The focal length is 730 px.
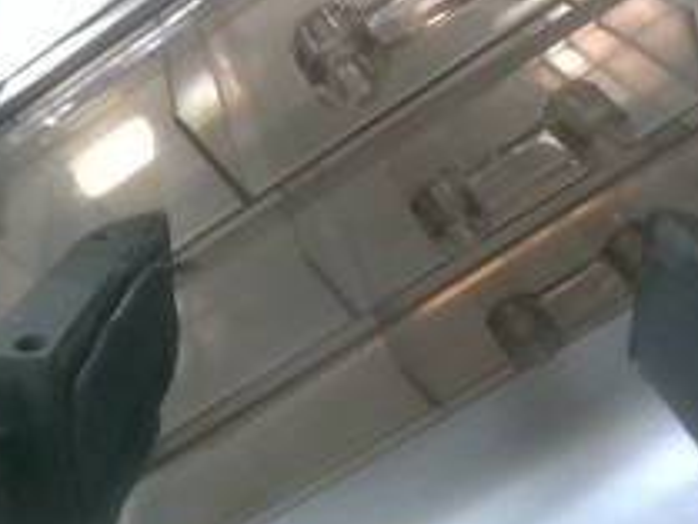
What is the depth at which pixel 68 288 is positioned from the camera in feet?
0.250

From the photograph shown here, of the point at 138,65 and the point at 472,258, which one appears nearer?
the point at 138,65

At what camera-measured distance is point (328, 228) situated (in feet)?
0.381

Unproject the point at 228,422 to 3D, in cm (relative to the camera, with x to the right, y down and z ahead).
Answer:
(-2.3, 3.0, 13.8)

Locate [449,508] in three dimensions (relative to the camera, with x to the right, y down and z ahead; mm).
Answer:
(19, 48, 144)

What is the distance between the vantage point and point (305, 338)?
5.12 inches

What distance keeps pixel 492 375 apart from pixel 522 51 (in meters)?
0.069

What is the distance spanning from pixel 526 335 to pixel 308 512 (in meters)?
0.063

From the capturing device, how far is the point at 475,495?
0.143m

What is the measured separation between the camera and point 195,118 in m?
0.099

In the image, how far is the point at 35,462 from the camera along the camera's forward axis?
0.068 meters

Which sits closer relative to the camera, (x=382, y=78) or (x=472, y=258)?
(x=382, y=78)

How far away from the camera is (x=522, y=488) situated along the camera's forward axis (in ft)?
0.457

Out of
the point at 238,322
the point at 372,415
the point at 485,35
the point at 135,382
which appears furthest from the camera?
the point at 372,415

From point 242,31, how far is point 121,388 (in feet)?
0.155

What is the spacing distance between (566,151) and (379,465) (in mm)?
79

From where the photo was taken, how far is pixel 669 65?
0.115 metres

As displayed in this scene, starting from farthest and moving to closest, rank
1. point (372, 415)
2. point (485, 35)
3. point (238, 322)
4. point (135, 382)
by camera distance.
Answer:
point (372, 415) > point (238, 322) > point (485, 35) > point (135, 382)

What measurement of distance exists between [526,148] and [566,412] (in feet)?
0.186

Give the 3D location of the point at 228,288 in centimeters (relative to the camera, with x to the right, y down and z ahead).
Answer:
(-2.0, 0.4, 11.9)

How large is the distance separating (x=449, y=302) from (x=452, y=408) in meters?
0.031

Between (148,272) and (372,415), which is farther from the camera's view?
(372,415)

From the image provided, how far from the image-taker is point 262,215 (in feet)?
0.366
